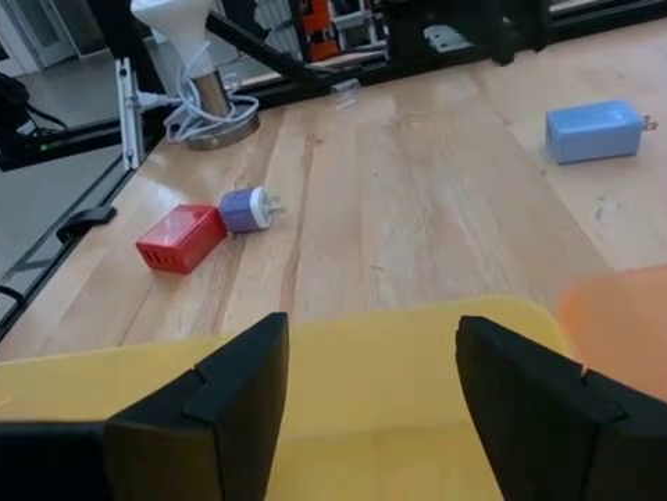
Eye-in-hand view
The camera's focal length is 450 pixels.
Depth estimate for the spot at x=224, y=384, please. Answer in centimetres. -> 6.8 cm
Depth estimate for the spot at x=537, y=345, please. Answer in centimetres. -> 8.5 cm
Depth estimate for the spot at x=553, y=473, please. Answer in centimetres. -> 6.8 cm
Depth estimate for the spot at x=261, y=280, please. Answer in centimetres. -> 31.5 cm
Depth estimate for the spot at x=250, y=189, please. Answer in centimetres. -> 36.1 cm
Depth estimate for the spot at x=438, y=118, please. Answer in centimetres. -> 46.0 cm
